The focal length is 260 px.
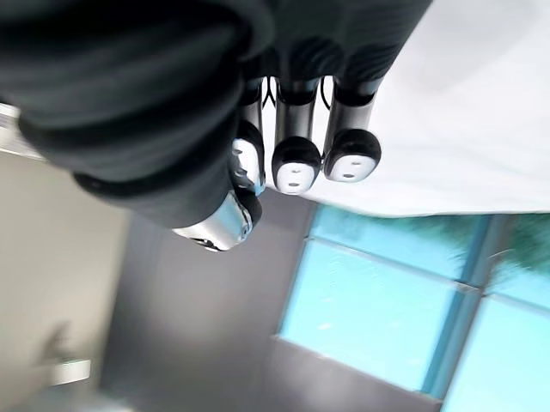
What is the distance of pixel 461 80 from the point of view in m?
0.20

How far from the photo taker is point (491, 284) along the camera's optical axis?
1.32 meters

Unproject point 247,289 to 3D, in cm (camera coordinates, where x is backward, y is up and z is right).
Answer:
(-160.6, -45.5, -13.0)

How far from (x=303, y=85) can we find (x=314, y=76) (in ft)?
0.09

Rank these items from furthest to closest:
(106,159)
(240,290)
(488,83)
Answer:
(240,290) → (488,83) → (106,159)

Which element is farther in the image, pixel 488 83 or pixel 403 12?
pixel 488 83

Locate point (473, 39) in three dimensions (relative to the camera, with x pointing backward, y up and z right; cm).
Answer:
(-15.8, 11.0, 12.8)

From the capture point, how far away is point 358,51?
73 millimetres

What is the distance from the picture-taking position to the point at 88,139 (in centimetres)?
5.2

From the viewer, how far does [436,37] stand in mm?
167

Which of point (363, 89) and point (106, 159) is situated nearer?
point (106, 159)

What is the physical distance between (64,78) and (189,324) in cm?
192.2

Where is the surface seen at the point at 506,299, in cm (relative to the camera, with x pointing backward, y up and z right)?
(-130.1, -42.1, 120.9)

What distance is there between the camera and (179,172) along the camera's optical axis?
6.5 centimetres

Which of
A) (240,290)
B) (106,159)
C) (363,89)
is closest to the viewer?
(106,159)

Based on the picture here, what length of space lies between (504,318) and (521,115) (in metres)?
1.59

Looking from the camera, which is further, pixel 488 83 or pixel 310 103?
pixel 488 83

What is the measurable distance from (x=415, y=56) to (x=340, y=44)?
16.5 cm

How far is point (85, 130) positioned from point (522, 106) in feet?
0.97

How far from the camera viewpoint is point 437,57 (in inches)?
7.26

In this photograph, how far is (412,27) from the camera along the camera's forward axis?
69 mm

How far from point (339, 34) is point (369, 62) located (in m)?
0.02

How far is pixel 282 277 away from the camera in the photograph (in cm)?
154.6
